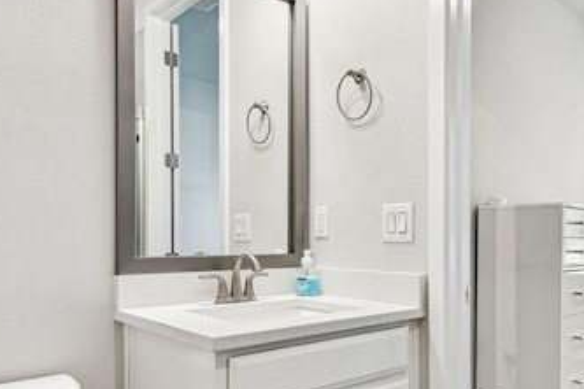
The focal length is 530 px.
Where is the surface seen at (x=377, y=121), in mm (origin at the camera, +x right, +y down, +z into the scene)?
(280, -231, 1714)

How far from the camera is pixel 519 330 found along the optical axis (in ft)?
8.25

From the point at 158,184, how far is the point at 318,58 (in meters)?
0.76

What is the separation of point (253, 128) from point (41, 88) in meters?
0.71

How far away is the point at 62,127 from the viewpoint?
147cm

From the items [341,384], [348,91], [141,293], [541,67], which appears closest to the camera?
[341,384]

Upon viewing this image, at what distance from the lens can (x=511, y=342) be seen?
2.55 meters

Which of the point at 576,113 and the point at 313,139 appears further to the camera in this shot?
the point at 576,113

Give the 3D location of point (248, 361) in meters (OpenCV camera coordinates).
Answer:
(-0.10, 0.38, 1.16)

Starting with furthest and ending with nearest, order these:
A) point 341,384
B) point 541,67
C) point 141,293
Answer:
point 541,67
point 141,293
point 341,384

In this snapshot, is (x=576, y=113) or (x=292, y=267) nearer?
(x=292, y=267)

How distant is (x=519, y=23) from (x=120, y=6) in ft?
8.22

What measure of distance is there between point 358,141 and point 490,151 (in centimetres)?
143

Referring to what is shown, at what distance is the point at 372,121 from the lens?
1734 millimetres

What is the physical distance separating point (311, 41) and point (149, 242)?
97 centimetres

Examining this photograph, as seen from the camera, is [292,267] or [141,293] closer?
[141,293]

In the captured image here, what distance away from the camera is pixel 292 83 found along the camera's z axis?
1984 millimetres

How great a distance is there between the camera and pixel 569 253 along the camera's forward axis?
2454mm

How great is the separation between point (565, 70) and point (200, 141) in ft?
9.41

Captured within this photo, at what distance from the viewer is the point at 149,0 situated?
1.67m

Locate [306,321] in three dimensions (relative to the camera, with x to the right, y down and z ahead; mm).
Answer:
(36, 319, 1289)

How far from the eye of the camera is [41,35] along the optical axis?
1.46 meters

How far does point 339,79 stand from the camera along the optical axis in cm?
188
